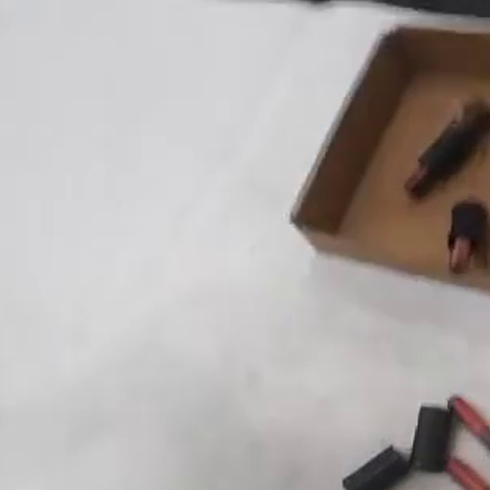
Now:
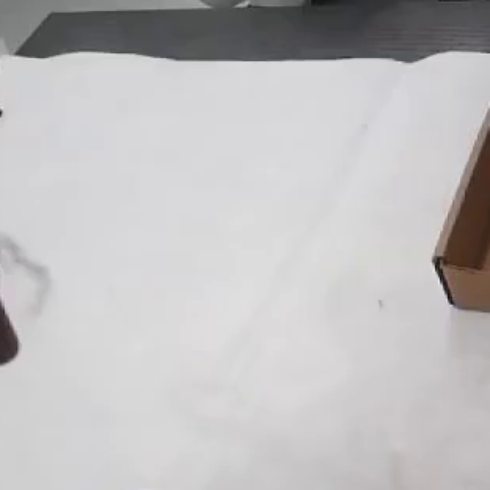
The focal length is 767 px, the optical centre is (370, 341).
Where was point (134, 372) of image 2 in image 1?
[70, 288]
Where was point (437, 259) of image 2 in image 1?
[293, 219]
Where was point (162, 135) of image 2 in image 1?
[105, 62]
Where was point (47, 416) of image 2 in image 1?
[4, 321]
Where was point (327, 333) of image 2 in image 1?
[220, 266]
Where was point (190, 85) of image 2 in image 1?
[132, 10]
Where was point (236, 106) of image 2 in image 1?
[169, 36]
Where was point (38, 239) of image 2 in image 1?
out of view
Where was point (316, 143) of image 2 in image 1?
[231, 83]
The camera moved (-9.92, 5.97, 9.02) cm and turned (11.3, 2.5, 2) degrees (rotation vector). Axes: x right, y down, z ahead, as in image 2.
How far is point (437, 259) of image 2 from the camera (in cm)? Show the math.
Same point in image 1: (293, 219)
Lens distortion: small
Without the rotation = (293, 219) rotated by (-11.3, -2.5, -2) degrees = (258, 374)
Shift in x = 258 - 437 = -179 px
Pixels from centre = 258 - 370 = -112 px
Depth = (focal length * move right - pixels from centre * move ahead) / shift = (767 * (-9.92) - (-112) * 9.02) / (-179) = (-7608.64 - (-1010.24)) / (-179) = -6598.4 / (-179) = 36.9 cm
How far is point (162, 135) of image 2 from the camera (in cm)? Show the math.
Same point in image 1: (105, 62)
Lens distortion: small
Without the rotation = (105, 62) rotated by (-11.3, -2.5, -2) degrees = (74, 230)
Shift in y = 230 - 135 = 95 px
Pixels from centre = 230 - 341 = -111 px
Depth = (focal length * move down - pixels from centre * move ahead) / shift = (767 * 5.97 - (-111) * 9.02) / 95 = (4578.99 - (-1001.22)) / 95 = 5580.21 / 95 = 58.7 cm
